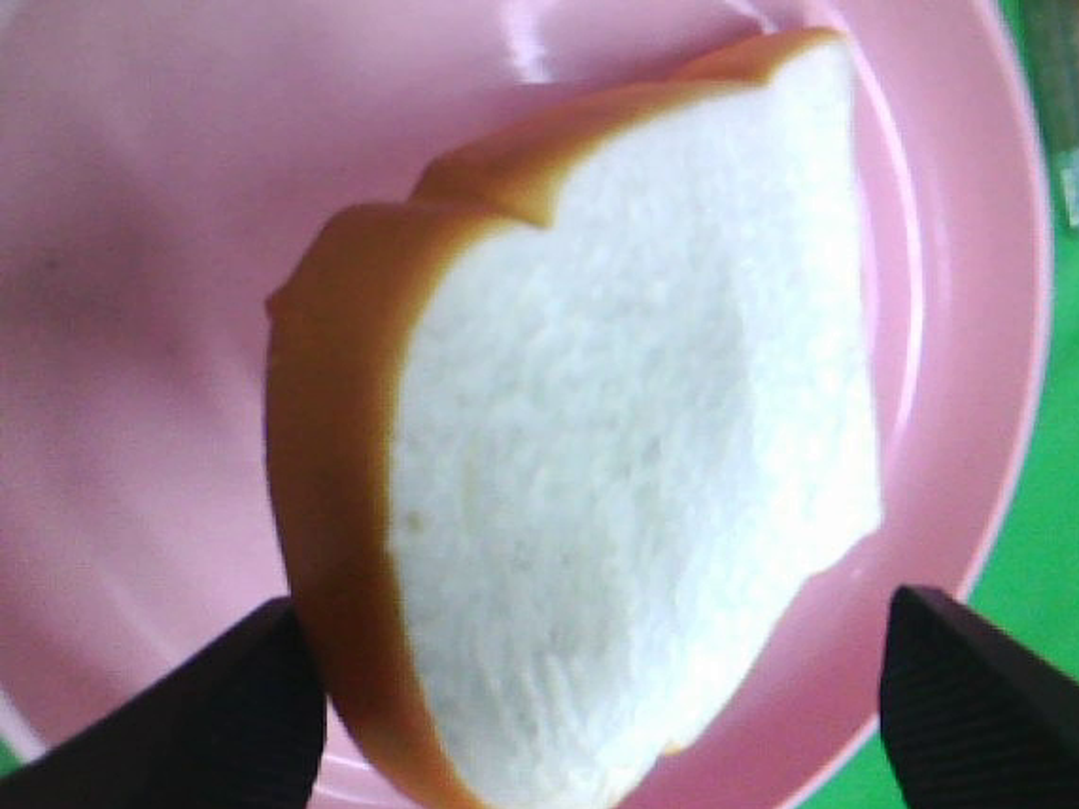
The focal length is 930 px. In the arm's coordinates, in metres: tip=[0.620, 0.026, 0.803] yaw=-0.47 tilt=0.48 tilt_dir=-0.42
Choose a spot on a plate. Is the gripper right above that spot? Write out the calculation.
Plate: pixel (182, 140)
Where the gripper would land: (438, 478)
Error right in the picture ~ -0.035 m
Error up in the picture ~ 0.061 m
Picture right, in the arm's axes = (cos(yaw), sin(yaw)) = (cos(-0.47), sin(-0.47)) = (0.892, -0.453)
Picture up, in the arm's axes = (-sin(yaw), cos(yaw)) = (0.453, 0.892)
Move = error right * picture right + error up * picture up = -0.035 * (0.892, -0.453) + 0.061 * (0.453, 0.892) = (-0.004, 0.070) m
Goal = tip + move = (0.620, 0.026) + (-0.004, 0.070) = (0.616, 0.096) m
Distance to move = sqrt((-0.004)**2 + 0.070**2) = 0.070 m
Lined up (within 0.02 m)? 0.070 >= 0.02, so no
